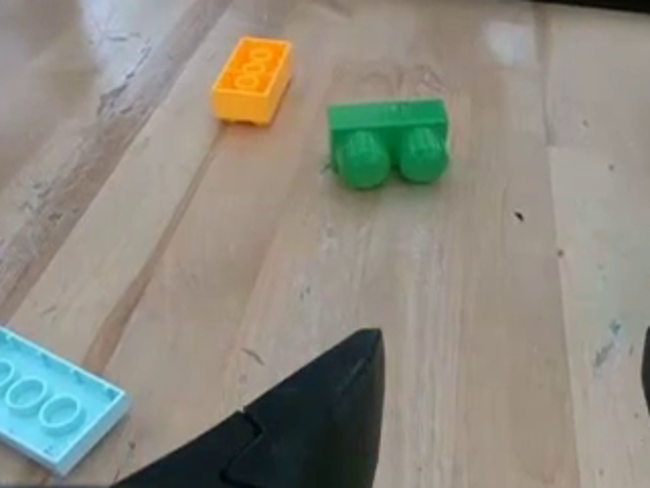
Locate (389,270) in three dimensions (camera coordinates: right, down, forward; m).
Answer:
(0.031, 0.012, 0.309)

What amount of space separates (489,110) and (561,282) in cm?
15.0

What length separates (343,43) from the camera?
1.547 ft

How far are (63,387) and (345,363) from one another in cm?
20.1

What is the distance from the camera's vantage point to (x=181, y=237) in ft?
1.085

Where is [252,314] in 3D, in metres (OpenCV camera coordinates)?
(-0.030, 0.031, 0.294)

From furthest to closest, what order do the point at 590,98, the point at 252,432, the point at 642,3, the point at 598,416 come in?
the point at 642,3 > the point at 590,98 > the point at 598,416 > the point at 252,432

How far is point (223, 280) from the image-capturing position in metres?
0.310

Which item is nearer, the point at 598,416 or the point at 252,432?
the point at 252,432

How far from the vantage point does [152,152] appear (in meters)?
0.381

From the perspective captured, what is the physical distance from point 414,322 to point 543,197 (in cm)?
11.5

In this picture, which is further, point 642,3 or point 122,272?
point 642,3

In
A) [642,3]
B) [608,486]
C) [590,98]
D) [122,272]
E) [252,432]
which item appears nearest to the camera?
[252,432]

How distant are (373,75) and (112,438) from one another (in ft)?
0.921

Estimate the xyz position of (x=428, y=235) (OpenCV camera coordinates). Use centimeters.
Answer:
(5.2, -0.4, 32.5)

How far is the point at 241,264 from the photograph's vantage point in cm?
31.7

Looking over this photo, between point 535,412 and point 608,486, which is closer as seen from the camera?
point 608,486

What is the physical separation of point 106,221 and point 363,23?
0.254 meters

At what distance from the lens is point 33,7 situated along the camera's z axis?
50.9 cm

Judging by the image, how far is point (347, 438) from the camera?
8.1 cm

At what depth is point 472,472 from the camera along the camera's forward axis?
234 mm

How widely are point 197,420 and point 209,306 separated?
0.056 m

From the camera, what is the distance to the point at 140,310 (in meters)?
0.299
